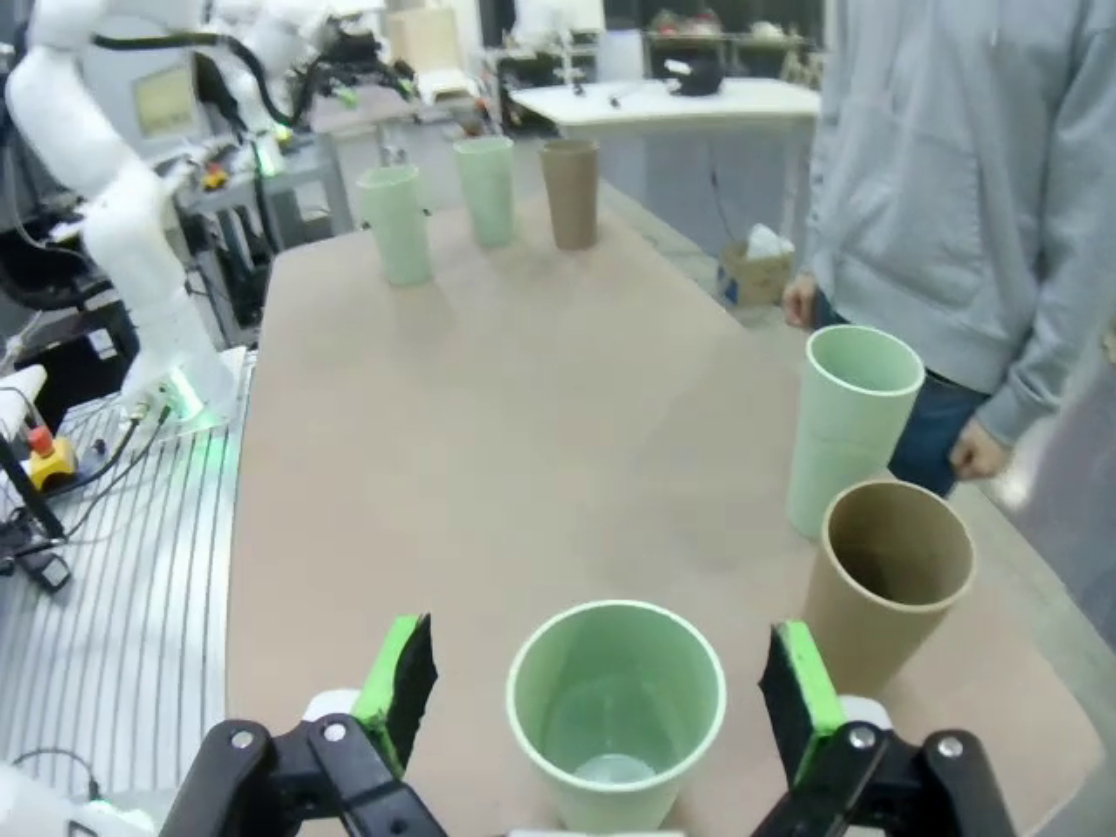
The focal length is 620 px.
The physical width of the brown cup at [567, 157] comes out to 7.3 centimetres.
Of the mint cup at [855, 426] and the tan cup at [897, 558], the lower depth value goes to the tan cup.
